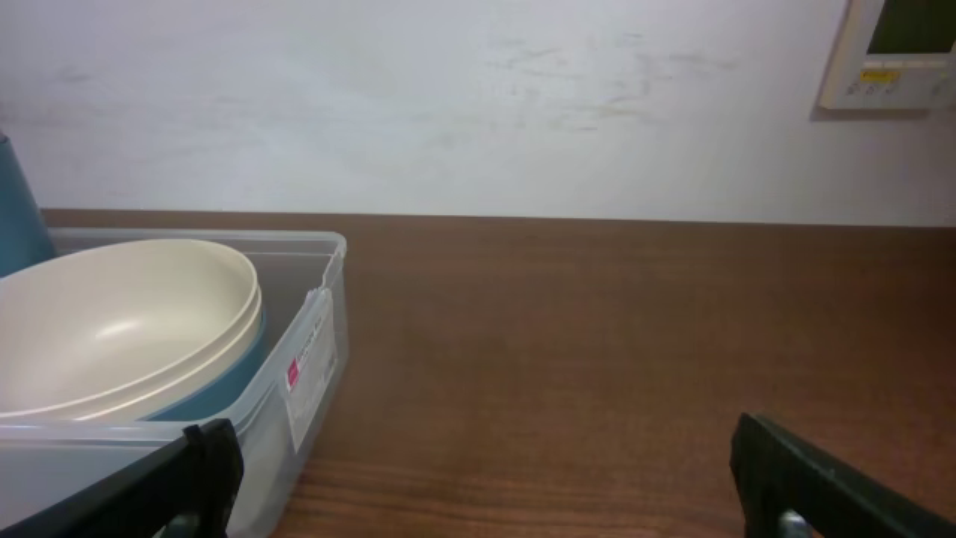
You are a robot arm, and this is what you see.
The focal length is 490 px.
Question: Question for the scene: gripper goes 6.6 inches ahead in its facing direction — is the bowl located at (127,313) still beyond it? Reply YES or NO.
Answer: YES

Question: Along the gripper's forward direction, how far do the fingertips have left to the blue cup located at (24,239) in inches?
Answer: approximately 8.9 inches

Question: Along the approach axis only, how far from the fingertips to the container located at (61,455) in inches?
Answer: approximately 3.1 inches

